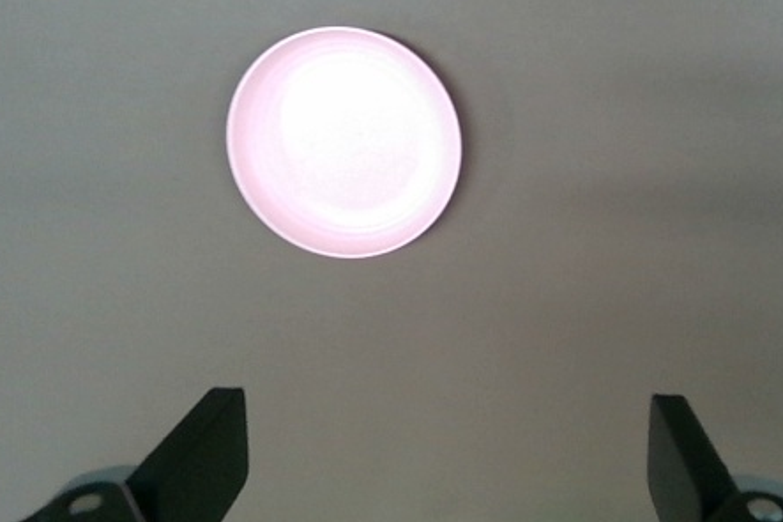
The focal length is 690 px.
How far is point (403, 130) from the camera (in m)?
0.59
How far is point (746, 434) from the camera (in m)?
0.65
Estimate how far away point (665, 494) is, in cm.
13.8
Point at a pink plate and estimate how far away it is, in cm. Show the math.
Pixel: (342, 122)
Edges: (227, 142), (460, 142)
Apparent size = 460 - 227 = 233 px
Actual size ~ 19.6 cm
Depth = focal length * actual size / apparent size = 690 * 19.6 / 233 = 58.0 cm
